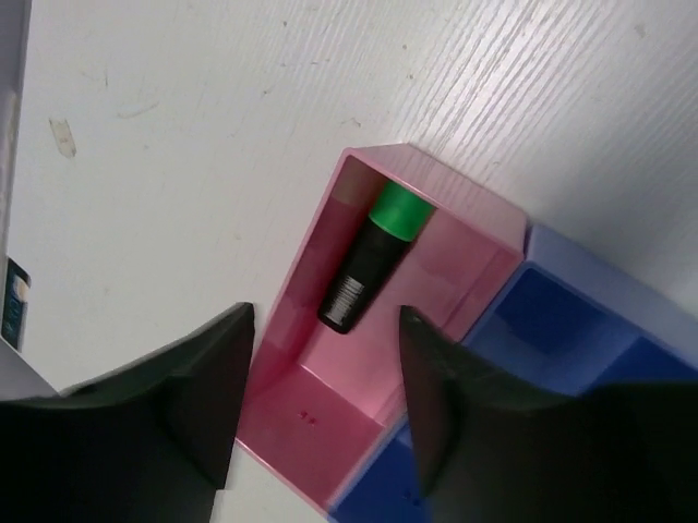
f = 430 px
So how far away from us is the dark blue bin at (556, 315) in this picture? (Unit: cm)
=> ~21.0 centimeters
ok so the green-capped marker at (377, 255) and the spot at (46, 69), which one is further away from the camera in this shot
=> the spot at (46, 69)
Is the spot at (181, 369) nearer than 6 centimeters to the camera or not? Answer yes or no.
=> no
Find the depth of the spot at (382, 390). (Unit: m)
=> ~0.267 meters
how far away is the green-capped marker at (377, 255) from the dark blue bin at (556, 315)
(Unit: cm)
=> ~9.3 centimeters
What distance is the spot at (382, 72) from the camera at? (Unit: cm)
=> ~21.4 centimeters
